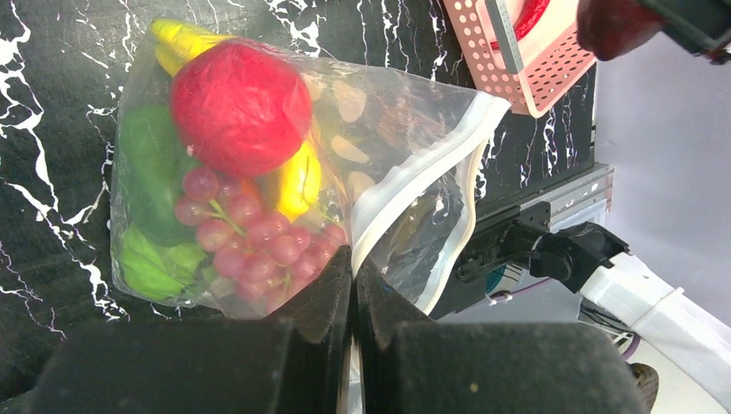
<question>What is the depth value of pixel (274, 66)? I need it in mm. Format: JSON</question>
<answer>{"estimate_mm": 193}</answer>
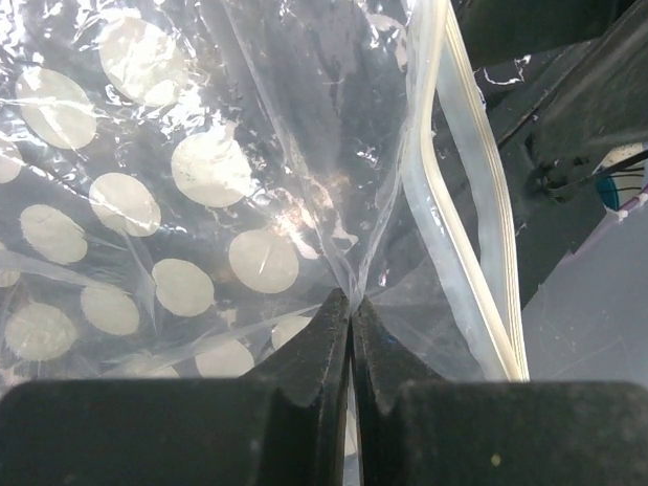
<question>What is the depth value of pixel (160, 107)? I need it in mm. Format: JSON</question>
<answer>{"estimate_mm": 259}</answer>
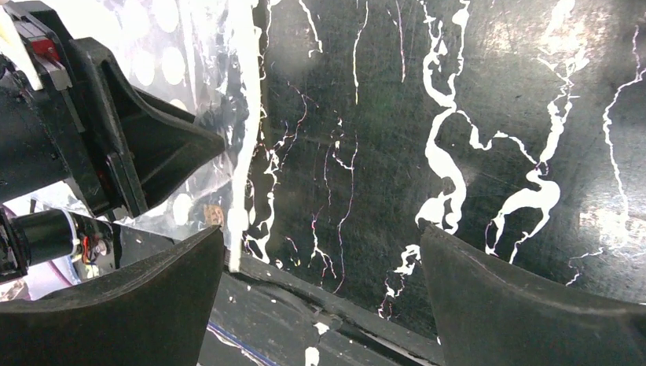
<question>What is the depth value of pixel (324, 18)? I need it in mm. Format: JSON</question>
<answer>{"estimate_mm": 200}</answer>
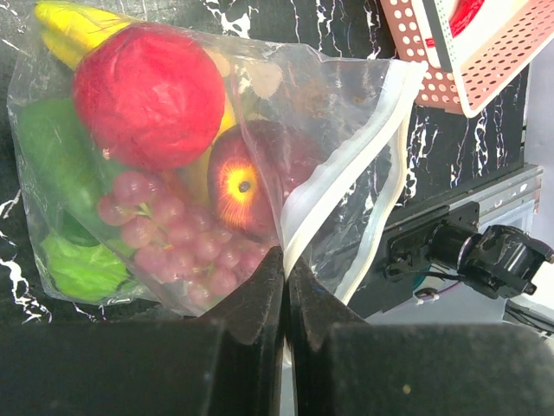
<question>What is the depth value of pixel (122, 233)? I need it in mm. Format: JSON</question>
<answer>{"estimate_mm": 214}</answer>
